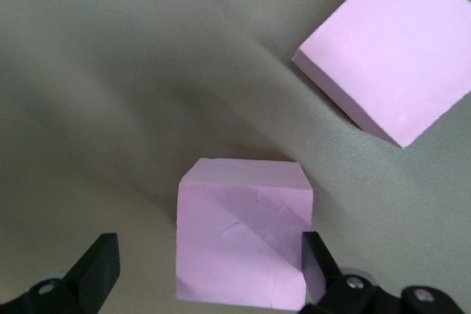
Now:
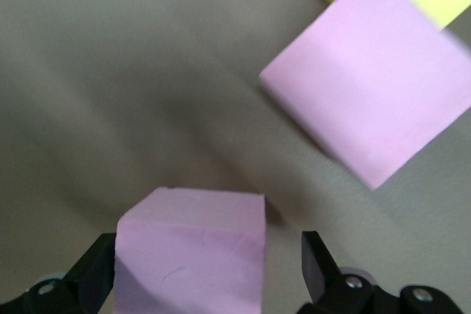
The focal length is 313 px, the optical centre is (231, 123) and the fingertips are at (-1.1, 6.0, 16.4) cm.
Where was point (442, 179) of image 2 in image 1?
[463, 143]
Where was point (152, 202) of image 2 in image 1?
[201, 169]
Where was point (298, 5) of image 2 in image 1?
out of view
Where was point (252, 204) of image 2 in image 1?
[291, 169]
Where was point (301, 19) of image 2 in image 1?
out of view
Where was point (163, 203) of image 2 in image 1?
[211, 169]
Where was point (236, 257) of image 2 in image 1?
[288, 211]
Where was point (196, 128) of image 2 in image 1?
[231, 103]
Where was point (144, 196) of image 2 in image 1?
[191, 165]
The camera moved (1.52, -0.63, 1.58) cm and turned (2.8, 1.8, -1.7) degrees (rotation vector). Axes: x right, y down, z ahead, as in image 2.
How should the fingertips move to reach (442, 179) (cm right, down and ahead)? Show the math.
Match in image 1: (463, 143)
Lens distortion: small
Corrected for the turn = (463, 143) rotated by (-2.8, -1.8, 1.7) degrees = (448, 164)
Disparity in y = 164 − 179 = -15 px
Pixels from centre = 164 − 123 = 41 px
Depth = (focal length × move down − pixels from centre × move ahead) / disparity = (313 × (-0.63) − 41 × 1.58) / (-15) = (-197.19 − 64.78) / (-15) = -261.97 / (-15) = 17.5 cm
Right of the camera ≈ 12.0 cm
Down from the camera ≈ 3.1 cm
From the fingertips = (right, down, depth) − fingertips = (12.0, 3.1, 17.5) − (-1.1, 6.0, 16.4) = (13.1, -2.9, 1.1) cm
Is that point where the fingertips would close? no
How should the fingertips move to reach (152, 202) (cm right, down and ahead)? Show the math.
Match in image 1: (201, 169)
Lens distortion: small
Corrected for the turn = (201, 169) rotated by (-2.8, -1.8, 1.7) degrees = (189, 184)
Disparity in x = 189 − 152 = 37 px
Pixels from centre = 189 − 231 = -42 px
Depth = (focal length × move right − pixels from centre × move ahead) / disparity = (313 × 1.52 − (-42) × 1.58) / 37 = (475.76 − (-66.36)) / 37 = 542.12 / 37 = 14.7 cm
Right of the camera = (x − centre x) × depth / focal length = (152 − 231) × 14.7 / 313 = -3.7 cm
Down from the camera = (y − centre y) × depth / focal length = (202 − 123) × 14.7 / 313 = 3.7 cm
From the fingertips = (right, down, depth) − fingertips = (-3.7, 3.7, 14.7) − (-1.1, 6.0, 16.4) = (-2.6, -2.3, -1.7) cm
Is that point where the fingertips would close? no
